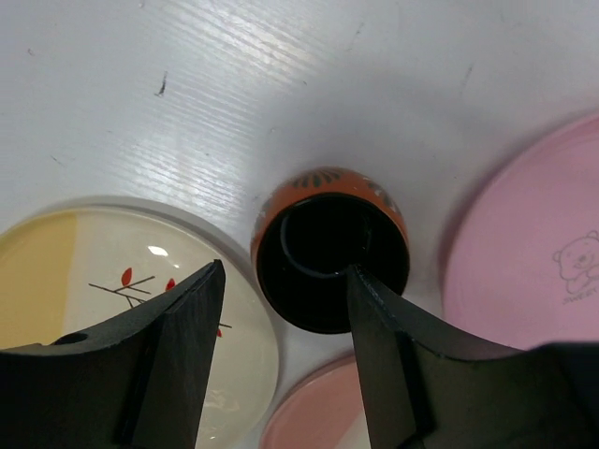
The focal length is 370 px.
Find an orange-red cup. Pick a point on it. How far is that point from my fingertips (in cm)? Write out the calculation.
Where the fingertips would meet: at (283, 270), depth: about 14.9 cm
Orange-red cup: at (329, 220), depth: about 21.5 cm
Ahead = object depth - fingertip depth = 21.5 - 14.9 = 6.6 cm
Right of the fingertips: about 2.5 cm
Down from the fingertips: about -2.2 cm
Distance = sqrt(ahead^2 + right^2 + down^2) = sqrt(6.6^2 + 2.5^2 + (-2.2)^2) = 7.4 cm
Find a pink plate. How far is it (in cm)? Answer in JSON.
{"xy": [520, 289], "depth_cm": 23.8}
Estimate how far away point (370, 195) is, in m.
0.167
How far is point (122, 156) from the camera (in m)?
0.209
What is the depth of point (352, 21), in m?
0.188
